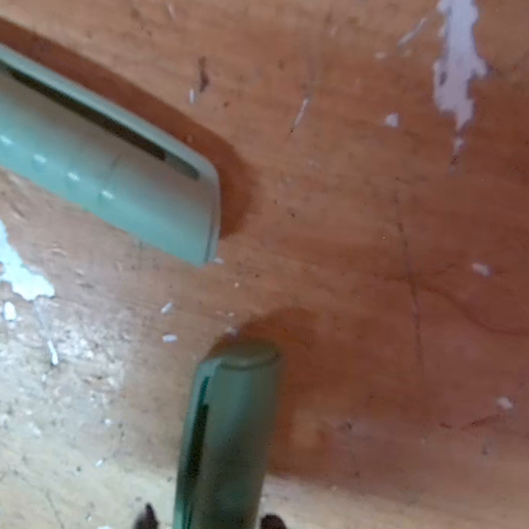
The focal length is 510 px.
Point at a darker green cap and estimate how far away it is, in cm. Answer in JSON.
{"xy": [227, 443], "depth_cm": 9.5}
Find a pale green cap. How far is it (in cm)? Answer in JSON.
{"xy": [49, 150], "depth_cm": 8.4}
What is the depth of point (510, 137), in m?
0.09
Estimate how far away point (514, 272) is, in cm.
9.4
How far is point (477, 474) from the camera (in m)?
0.11
